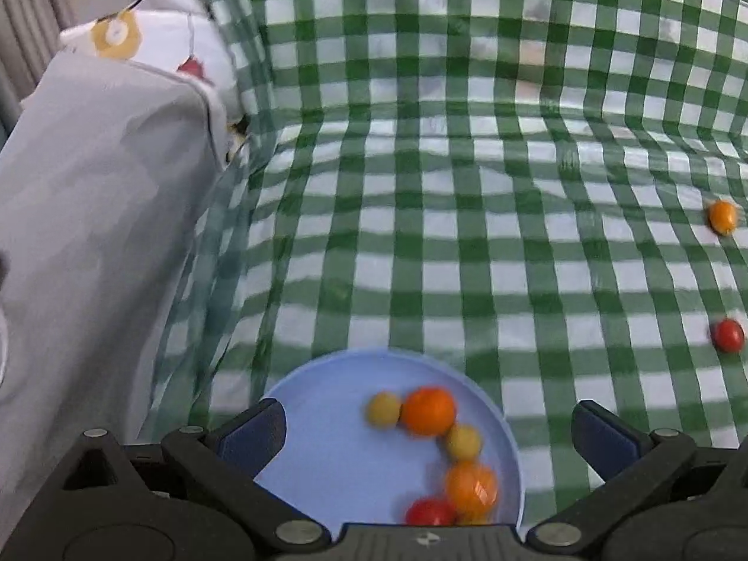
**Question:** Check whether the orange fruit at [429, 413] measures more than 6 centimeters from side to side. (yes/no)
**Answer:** No.

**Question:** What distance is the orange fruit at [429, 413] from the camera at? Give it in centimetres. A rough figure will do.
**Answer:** 29 centimeters.

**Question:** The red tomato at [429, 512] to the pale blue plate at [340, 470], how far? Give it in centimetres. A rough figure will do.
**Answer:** 7 centimeters.

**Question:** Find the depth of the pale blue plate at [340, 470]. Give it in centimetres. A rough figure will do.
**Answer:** 29 centimeters.

